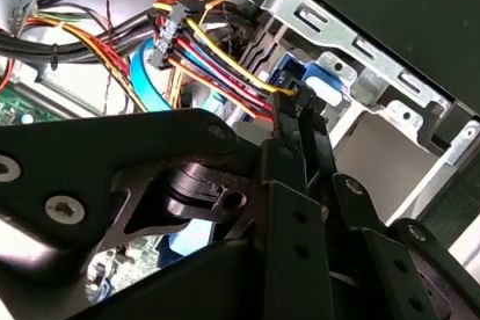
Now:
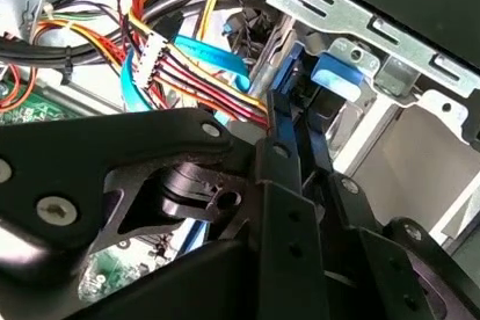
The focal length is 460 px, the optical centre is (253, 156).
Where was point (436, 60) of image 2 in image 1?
[403, 75]
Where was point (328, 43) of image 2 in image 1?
[315, 55]
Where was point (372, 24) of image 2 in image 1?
[356, 42]
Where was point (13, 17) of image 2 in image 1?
[2, 11]
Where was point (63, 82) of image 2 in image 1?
[36, 80]
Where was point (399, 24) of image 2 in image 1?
[377, 44]
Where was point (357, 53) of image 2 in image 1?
[339, 66]
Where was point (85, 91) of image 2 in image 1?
[58, 89]
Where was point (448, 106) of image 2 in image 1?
[407, 114]
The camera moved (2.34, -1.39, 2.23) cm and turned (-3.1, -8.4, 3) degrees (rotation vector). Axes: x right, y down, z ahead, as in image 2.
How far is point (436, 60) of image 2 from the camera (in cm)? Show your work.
Match in image 1: (403, 75)
Lens distortion: small
With the camera's turn undone = (403, 75) rotated by (3.1, 8.4, -3) degrees = (479, 33)
Disparity in x = 479 − 436 = 43 px
Pixels from centre = 479 − 253 = 226 px
Depth = (focal length × move right − pixels from centre × move ahead) / disparity = (460 × 2.34 − 226 × 2.23) / 43 = (1076.4 − 503.98) / 43 = 572.42 / 43 = 13.3 cm
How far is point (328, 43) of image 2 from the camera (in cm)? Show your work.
Match in image 1: (315, 55)
Lens distortion: small
With the camera's turn undone = (315, 55) rotated by (3.1, 8.4, -3) degrees = (381, 20)
Disparity in x = 381 − 328 = 53 px
Pixels from centre = 381 − 253 = 128 px
Depth = (focal length × move right − pixels from centre × move ahead) / disparity = (460 × 2.34 − 128 × 2.23) / 53 = (1076.4 − 285.44) / 53 = 790.96 / 53 = 14.9 cm
